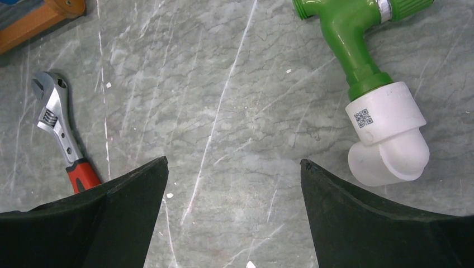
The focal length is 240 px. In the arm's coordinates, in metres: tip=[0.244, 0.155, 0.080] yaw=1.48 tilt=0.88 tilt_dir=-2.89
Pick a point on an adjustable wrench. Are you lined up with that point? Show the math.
Adjustable wrench: at (48, 84)
Where the gripper would land if lowered straight down: (265, 150)
Gap right in the image ≈ -0.261 m
Gap up in the image ≈ 0.070 m
Image right, in the arm's axes = (cos(yaw), sin(yaw)) = (cos(1.48), sin(1.48)) = (0.091, 0.996)
Image up, in the arm's axes = (-sin(yaw), cos(yaw)) = (-0.996, 0.091)
Move = gap right × image right + gap up × image up = -0.261 × (0.091, 0.996) + 0.070 × (-0.996, 0.091) = (-0.093, -0.254) m
Target = tip + move = (0.244, 0.155) + (-0.093, -0.254) = (0.151, -0.099) m
Length of the move = √((-0.093)² + (-0.254)²) = 0.270 m
Lined up (within 0.02 m)? 0.270 ≥ 0.02, so no
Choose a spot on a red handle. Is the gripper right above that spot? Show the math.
Red handle: at (83, 176)
Where the gripper would land if lowered straight down: (265, 150)
Gap right in the image ≈ -0.212 m
Gap up in the image ≈ -0.038 m
Image right, in the arm's axes = (cos(yaw), sin(yaw)) = (cos(1.48), sin(1.48)) = (0.091, 0.996)
Image up, in the arm's axes = (-sin(yaw), cos(yaw)) = (-0.996, 0.091)
Move = gap right × image right + gap up × image up = -0.212 × (0.091, 0.996) + (-0.038) × (-0.996, 0.091) = (0.019, -0.215) m
Target = tip + move = (0.244, 0.155) + (0.019, -0.215) = (0.263, -0.060) m
Length of the move = √(0.019² + (-0.215)²) = 0.216 m
Lined up (within 0.02 m)? 0.216 ≥ 0.02, so no
